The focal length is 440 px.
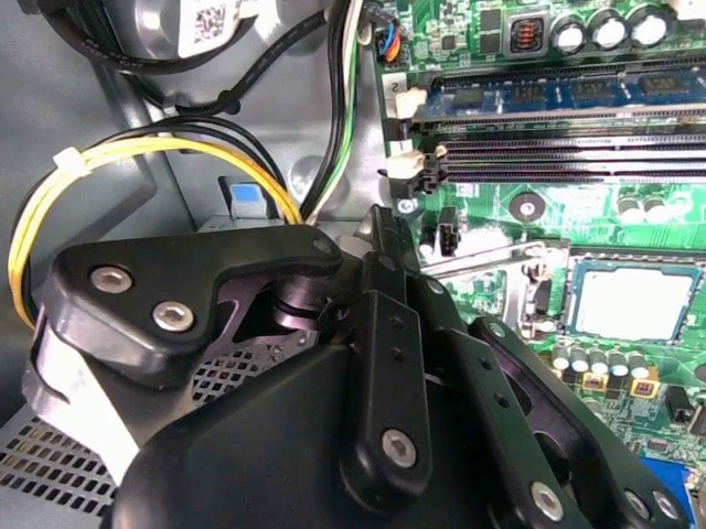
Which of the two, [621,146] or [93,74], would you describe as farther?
[93,74]

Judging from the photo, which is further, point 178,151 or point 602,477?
point 178,151

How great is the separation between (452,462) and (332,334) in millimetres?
42

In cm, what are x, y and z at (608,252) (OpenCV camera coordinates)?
(9.0, -0.3, 15.3)

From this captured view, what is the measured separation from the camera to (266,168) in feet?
0.441

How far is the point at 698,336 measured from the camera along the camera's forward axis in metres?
0.165

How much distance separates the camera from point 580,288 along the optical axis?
0.532 ft

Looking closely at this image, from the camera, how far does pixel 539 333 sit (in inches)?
7.28

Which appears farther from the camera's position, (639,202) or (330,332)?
(639,202)

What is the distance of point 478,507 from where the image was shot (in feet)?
0.223

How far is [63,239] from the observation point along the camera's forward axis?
155 millimetres

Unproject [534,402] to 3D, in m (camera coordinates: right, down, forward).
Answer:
(0.043, 0.033, 0.103)

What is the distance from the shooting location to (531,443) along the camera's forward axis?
7.6cm

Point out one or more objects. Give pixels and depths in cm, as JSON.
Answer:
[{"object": "white sticker", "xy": [212, 18], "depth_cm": 6.9}, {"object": "grey housing", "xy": [156, 38], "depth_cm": 16.8}]

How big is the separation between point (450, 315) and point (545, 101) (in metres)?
0.059

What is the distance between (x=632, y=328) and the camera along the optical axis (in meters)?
0.164

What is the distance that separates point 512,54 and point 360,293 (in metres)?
0.079

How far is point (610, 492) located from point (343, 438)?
0.167 feet
